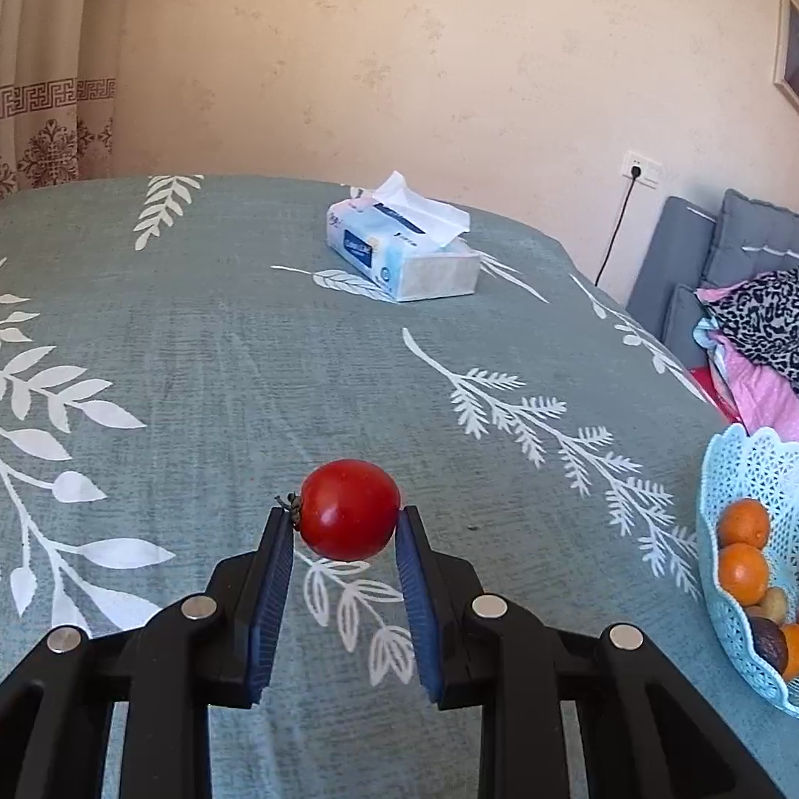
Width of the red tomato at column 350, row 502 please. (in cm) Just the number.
2.7
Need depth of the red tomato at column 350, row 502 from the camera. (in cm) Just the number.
11.4
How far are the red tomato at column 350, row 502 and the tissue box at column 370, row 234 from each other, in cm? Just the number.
30.2
